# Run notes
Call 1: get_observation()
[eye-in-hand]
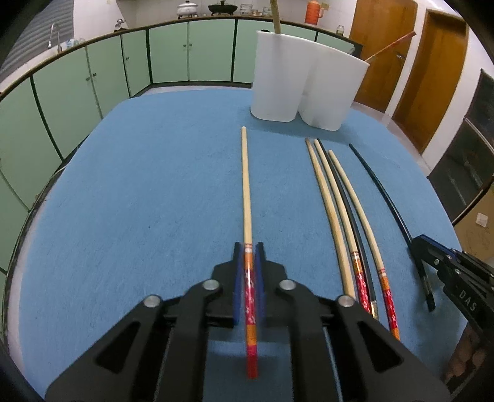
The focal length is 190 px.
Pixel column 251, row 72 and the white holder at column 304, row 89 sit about 174.8 cm from each other.
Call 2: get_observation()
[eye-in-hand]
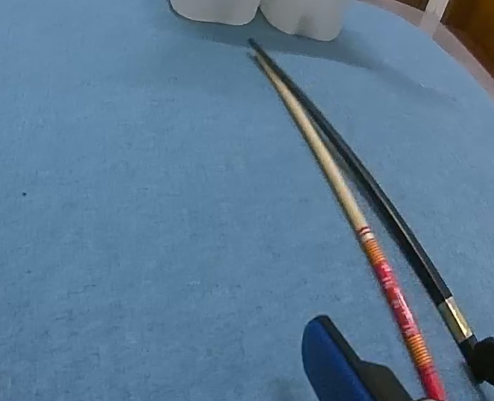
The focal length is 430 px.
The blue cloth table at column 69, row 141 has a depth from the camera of 18.0 cm.
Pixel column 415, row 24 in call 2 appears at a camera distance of 229.9 cm.
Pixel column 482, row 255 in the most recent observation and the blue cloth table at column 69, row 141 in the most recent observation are 22.1 cm apart.
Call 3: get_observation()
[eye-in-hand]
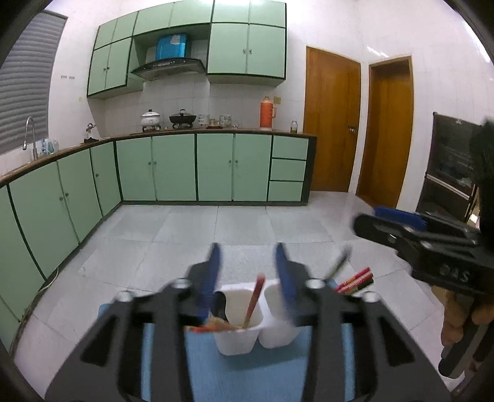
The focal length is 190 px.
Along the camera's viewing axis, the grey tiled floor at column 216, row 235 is 149.3 cm out.
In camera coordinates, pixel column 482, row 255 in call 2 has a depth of 21.3 cm.
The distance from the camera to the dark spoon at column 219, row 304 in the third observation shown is 24.4 cm.
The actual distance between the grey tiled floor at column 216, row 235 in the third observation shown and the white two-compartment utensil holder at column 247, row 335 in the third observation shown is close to 130.9 cm.
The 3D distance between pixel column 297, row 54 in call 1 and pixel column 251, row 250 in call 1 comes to 21.0 cm.
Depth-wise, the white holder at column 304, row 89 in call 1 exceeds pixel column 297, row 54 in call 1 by 5.5 cm.
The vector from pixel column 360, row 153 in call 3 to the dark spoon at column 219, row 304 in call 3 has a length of 282.0 cm.
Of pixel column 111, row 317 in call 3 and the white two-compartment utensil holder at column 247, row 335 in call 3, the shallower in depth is pixel column 111, row 317 in call 3.
